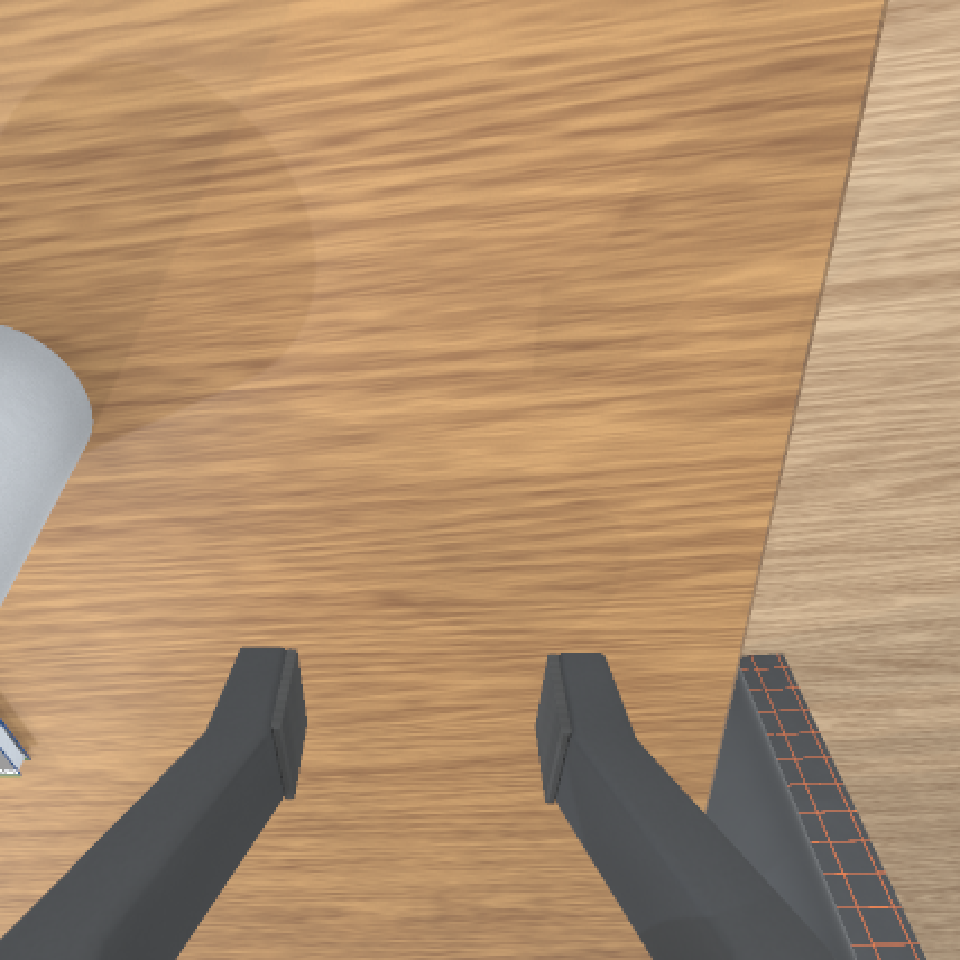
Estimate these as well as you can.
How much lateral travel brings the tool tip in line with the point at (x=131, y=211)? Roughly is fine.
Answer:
left: 7 centimeters
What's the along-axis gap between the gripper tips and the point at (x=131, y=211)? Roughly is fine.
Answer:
9 centimeters
